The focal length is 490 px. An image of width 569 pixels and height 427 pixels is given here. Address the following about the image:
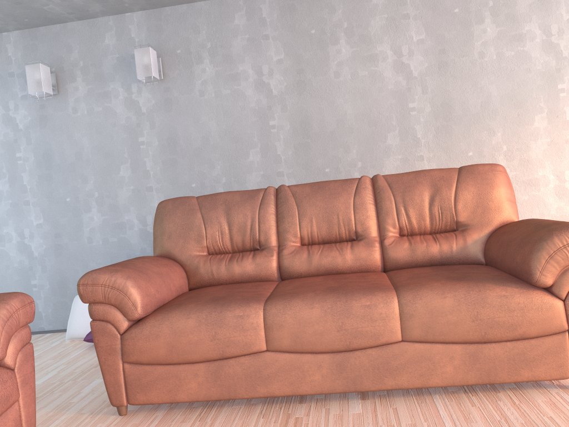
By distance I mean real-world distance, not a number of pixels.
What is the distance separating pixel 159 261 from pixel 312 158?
1569 mm

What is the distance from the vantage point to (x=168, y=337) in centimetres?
209

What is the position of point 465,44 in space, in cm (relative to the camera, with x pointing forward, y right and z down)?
(359, 132, -123)

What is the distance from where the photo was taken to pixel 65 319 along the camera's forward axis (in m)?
4.03

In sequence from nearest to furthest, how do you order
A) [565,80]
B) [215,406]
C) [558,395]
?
[558,395] → [215,406] → [565,80]

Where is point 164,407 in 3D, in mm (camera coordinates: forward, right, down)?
(2217, -539, 874)

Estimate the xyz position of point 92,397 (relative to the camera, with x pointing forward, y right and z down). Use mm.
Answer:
(2450, -954, 913)

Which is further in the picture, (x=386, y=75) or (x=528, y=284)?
(x=386, y=75)

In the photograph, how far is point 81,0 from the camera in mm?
3576

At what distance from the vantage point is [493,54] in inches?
141

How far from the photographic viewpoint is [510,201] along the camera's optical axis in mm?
2649

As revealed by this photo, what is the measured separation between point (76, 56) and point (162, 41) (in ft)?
2.36

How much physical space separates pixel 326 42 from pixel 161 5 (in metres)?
1.31

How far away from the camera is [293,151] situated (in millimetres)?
3767

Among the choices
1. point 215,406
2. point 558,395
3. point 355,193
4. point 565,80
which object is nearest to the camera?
point 558,395

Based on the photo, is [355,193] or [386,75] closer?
[355,193]

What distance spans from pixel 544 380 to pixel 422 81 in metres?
2.35

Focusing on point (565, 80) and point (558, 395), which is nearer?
point (558, 395)

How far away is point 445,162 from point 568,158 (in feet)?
2.82

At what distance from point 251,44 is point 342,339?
258 centimetres

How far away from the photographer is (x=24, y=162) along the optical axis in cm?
402

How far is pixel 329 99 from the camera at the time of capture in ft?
12.2

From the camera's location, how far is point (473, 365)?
1.97 metres
